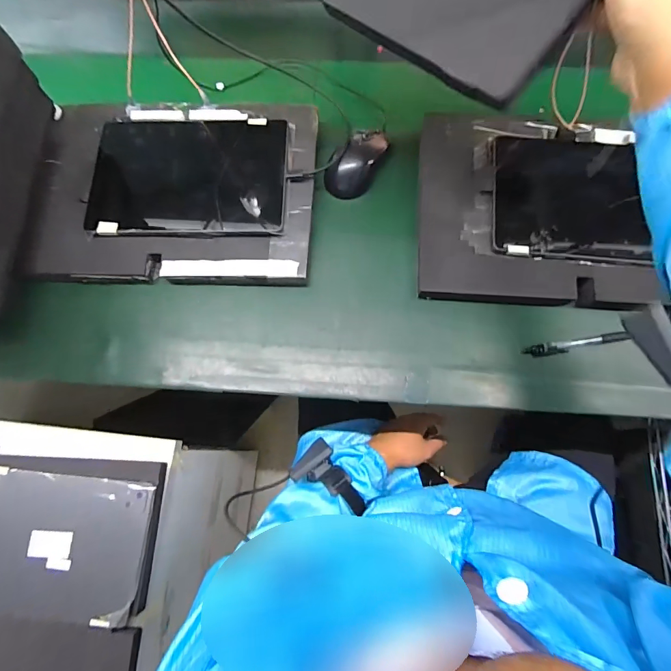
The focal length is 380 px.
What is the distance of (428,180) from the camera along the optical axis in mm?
505

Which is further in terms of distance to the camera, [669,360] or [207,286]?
[207,286]

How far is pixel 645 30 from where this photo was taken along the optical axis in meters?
0.273

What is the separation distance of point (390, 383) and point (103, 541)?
1.371 feet

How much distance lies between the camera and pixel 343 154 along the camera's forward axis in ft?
1.667

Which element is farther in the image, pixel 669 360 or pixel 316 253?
pixel 316 253

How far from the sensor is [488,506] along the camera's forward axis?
447 mm

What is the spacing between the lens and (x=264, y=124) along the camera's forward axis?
0.513 m

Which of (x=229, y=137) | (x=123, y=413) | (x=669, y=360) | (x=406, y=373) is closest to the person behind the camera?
(x=669, y=360)

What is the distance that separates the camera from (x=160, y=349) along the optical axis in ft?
1.532

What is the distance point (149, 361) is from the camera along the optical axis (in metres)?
0.465

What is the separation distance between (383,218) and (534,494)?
45.7 centimetres

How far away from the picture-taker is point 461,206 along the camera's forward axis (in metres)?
0.483

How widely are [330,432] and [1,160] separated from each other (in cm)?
51.9

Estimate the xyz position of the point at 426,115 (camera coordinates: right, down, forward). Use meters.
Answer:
(0.123, -0.299, 0.520)

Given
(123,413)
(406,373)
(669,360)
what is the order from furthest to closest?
(123,413)
(406,373)
(669,360)

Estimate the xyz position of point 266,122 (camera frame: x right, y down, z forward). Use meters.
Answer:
(-0.093, -0.286, 0.514)

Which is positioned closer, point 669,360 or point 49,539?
point 669,360

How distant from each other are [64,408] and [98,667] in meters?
0.826

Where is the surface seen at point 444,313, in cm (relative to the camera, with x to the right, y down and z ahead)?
(13.5, -2.7, 47.3)

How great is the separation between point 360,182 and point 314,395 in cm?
29.6

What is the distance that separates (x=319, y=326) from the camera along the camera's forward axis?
478mm

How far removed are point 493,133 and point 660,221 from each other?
0.904 feet
